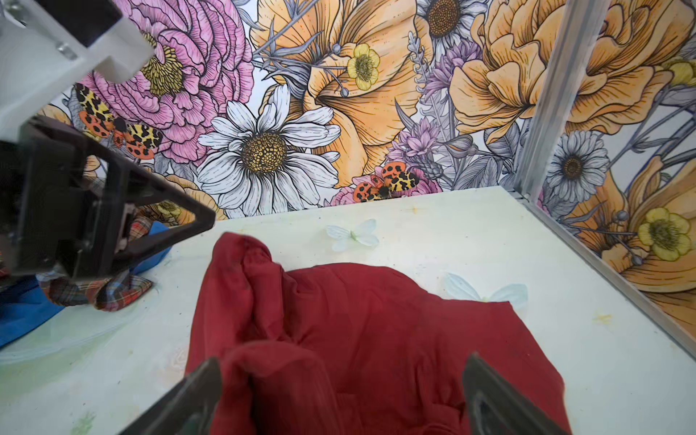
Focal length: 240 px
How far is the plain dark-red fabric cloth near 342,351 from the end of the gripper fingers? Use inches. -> about 8.3 inches
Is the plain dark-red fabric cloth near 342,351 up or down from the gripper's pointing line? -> down
